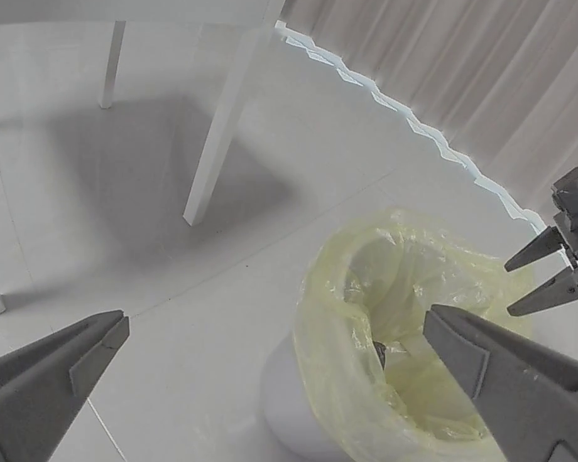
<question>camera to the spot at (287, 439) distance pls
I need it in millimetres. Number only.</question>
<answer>384</answer>
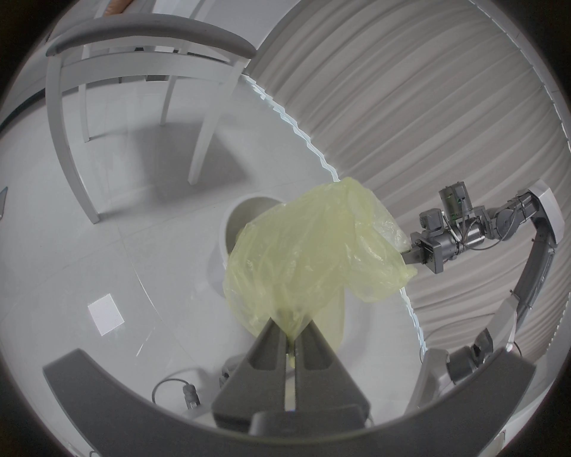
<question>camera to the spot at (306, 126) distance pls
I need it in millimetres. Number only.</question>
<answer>1304</answer>
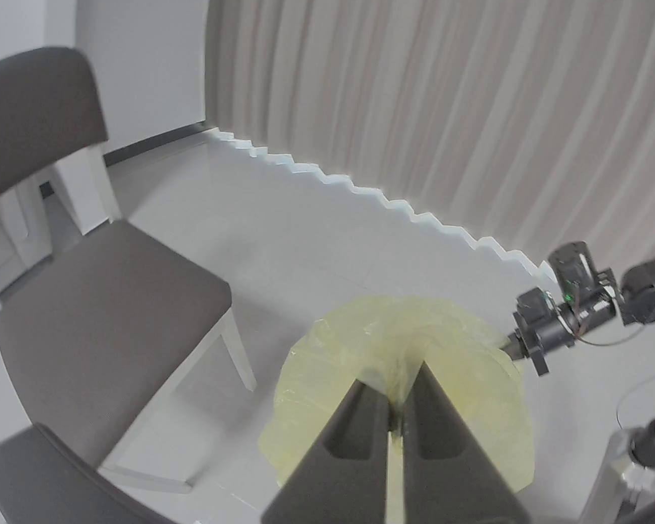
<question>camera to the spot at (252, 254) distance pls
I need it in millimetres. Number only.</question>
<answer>1099</answer>
